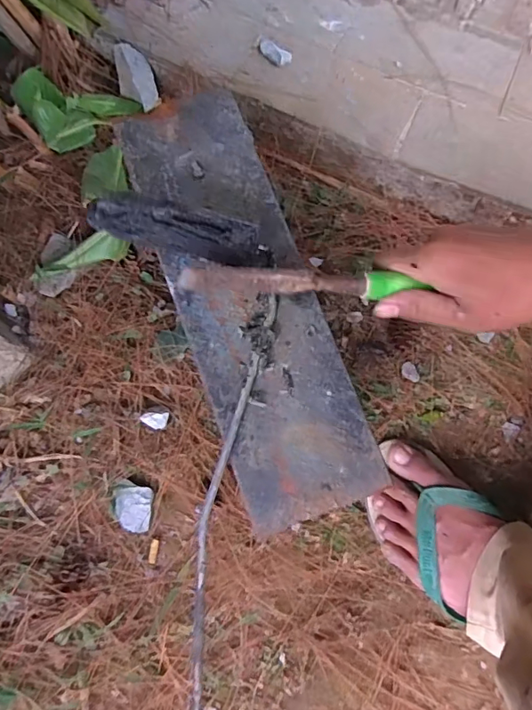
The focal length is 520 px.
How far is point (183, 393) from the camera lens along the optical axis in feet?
1.84

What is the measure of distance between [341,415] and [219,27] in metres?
0.50

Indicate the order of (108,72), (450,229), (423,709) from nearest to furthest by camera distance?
(450,229), (423,709), (108,72)

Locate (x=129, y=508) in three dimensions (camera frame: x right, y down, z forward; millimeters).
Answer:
(-138, 156, 525)

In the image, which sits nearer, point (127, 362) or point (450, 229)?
point (450, 229)

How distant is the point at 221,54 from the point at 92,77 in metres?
0.16

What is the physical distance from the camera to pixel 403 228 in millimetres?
588

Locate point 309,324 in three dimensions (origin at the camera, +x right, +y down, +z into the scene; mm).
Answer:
(31, -22, 377)

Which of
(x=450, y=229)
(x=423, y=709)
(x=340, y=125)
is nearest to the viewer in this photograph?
(x=450, y=229)

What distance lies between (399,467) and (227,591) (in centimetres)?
21.3

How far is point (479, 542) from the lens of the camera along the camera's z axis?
476mm

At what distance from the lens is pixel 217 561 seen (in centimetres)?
52.4

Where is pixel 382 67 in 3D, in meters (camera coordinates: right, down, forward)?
(0.133, -0.328, 0.590)

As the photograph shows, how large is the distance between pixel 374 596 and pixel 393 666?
6.4 centimetres

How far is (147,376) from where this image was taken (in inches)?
21.83

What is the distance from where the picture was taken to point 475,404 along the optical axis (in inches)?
22.32

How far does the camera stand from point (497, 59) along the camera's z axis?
59.3 centimetres

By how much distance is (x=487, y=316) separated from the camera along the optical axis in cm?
35.6

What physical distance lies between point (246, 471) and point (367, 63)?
1.611 ft

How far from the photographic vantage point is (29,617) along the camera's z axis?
1.631 ft

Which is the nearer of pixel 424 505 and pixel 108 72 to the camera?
pixel 424 505

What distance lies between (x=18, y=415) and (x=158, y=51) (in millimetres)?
437

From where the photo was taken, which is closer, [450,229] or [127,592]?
[450,229]
